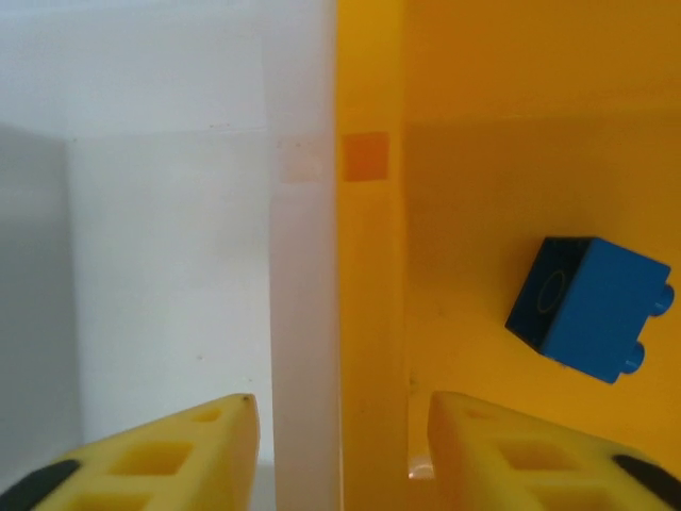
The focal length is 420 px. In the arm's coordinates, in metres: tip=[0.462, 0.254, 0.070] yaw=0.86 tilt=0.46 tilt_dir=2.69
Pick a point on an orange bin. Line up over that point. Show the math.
Orange bin: at (502, 125)
Going straight down, the gripper lands at: (342, 414)
Gap right in the image ≈ 0.045 m
Gap up in the image ≈ 0.074 m
Image right, in the arm's axes = (cos(yaw), sin(yaw)) = (cos(0.86), sin(0.86)) = (0.652, 0.758)
Image up, in the arm's axes = (-sin(yaw), cos(yaw)) = (-0.758, 0.652)
Move = gap right · image right + gap up · image up = 0.045 · (0.652, 0.758) + 0.074 · (-0.758, 0.652) = (-0.027, 0.082) m
Goal = tip + move = (0.462, 0.254) + (-0.027, 0.082) = (0.435, 0.336) m
Length of the move = √((-0.027)² + 0.082²) = 0.086 m
Lined up already (within 0.02 m)? 0.086 ≥ 0.02, so no
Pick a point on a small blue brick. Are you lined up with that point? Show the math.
Small blue brick: at (590, 295)
Going straight down, the gripper lands at: (342, 414)
Gap right in the image ≈ 0.057 m
Gap up in the image ≈ 0.026 m
Image right, in the arm's axes = (cos(yaw), sin(yaw)) = (cos(0.86), sin(0.86)) = (0.652, 0.758)
Image up, in the arm's axes = (-sin(yaw), cos(yaw)) = (-0.758, 0.652)
Move = gap right · image right + gap up · image up = 0.057 · (0.652, 0.758) + 0.026 · (-0.758, 0.652) = (0.017, 0.060) m
Goal = tip + move = (0.462, 0.254) + (0.017, 0.060) = (0.479, 0.314) m
Length of the move = √(0.017² + 0.060²) = 0.062 m
Lined up (within 0.02 m)? 0.062 ≥ 0.02, so no
